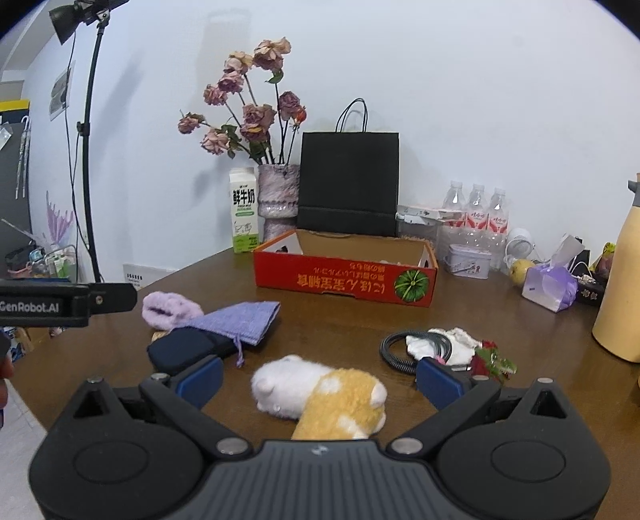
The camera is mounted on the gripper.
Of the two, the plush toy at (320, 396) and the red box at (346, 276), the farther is the red box.
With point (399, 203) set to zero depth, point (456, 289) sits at -20.8 centimetres.
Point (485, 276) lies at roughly 64.2 centimetres from the camera.
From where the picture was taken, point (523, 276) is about 55.8 centimetres away.
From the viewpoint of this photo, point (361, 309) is 47.9 centimetres away.
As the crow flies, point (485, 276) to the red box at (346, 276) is 37.9 centimetres.
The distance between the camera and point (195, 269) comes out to 65.4 centimetres.
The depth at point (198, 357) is 30.4 centimetres.
